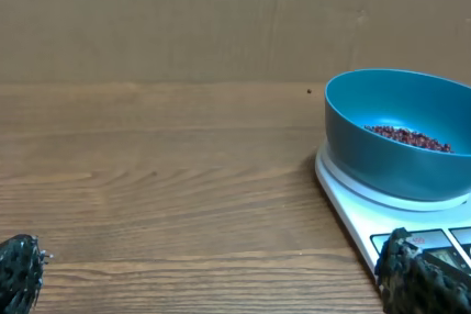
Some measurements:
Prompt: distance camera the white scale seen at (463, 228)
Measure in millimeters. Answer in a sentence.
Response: It's 304 millimetres away.

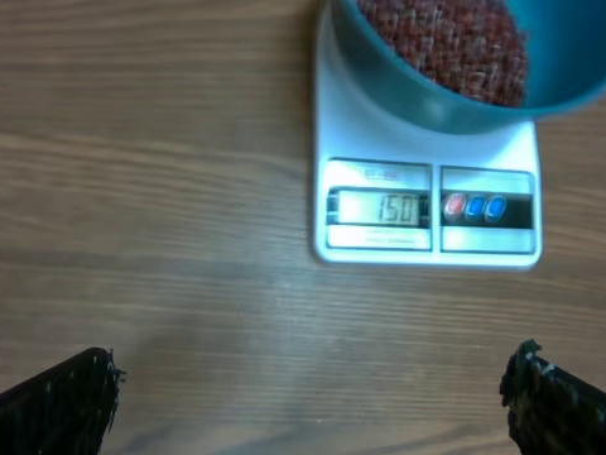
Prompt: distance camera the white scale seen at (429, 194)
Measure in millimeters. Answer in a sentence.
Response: It's 260 millimetres away.

